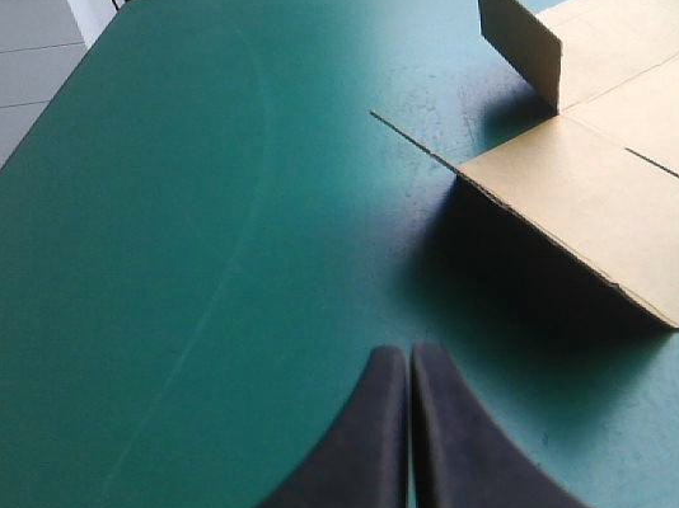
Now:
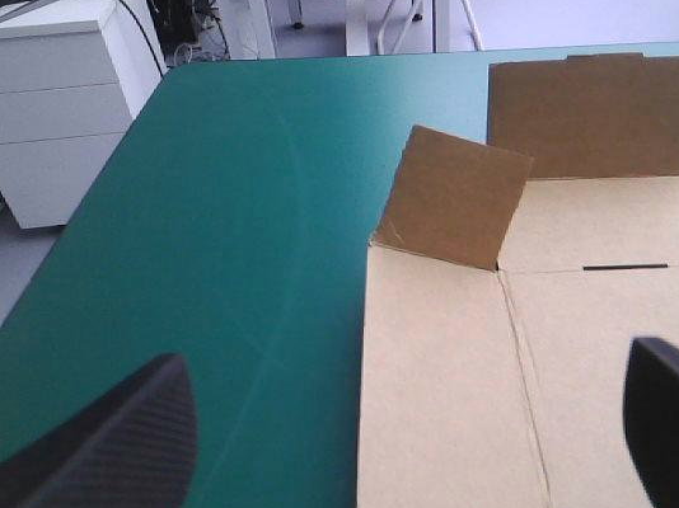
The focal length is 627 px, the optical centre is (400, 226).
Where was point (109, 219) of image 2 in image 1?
[62, 145]
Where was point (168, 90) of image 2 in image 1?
[124, 22]
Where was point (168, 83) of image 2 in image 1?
[124, 14]
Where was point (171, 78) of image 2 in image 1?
[127, 9]
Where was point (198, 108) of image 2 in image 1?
[158, 36]
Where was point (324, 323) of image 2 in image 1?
[297, 237]
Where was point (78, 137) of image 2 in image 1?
[44, 102]
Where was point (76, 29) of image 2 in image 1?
out of view
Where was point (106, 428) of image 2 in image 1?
on the gripper
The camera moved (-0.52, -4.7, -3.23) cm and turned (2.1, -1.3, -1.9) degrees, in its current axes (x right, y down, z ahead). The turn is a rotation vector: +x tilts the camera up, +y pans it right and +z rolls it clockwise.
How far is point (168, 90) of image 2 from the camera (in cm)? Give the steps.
In image 1: (124, 22)
Lens distortion: small
With the camera's turn undone = (124, 22) rotated by (-2.1, 1.3, 1.9) degrees = (150, 40)
Parallax in y = 40 − 90 = -50 px
Pixels from centre = 40 − 226 = -186 px
Depth = (focal length × move down − pixels from centre × move ahead) / parallax = (627 × (-4.7) − (-186) × (-3.23)) / (-50) = (-2946.9 − 600.78) / (-50) = -3547.68 / (-50) = 71.0 cm
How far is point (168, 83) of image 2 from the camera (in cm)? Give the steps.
In image 1: (124, 14)
Lens distortion: small
With the camera's turn undone = (124, 14) rotated by (-2.1, 1.3, 1.9) degrees = (151, 33)
Parallax in y = 33 − 83 = -50 px
Pixels from centre = 33 − 226 = -193 px
Depth = (focal length × move down − pixels from centre × move ahead) / parallax = (627 × (-4.7) − (-193) × (-3.23)) / (-50) = (-2946.9 − 623.39) / (-50) = -3570.29 / (-50) = 71.4 cm
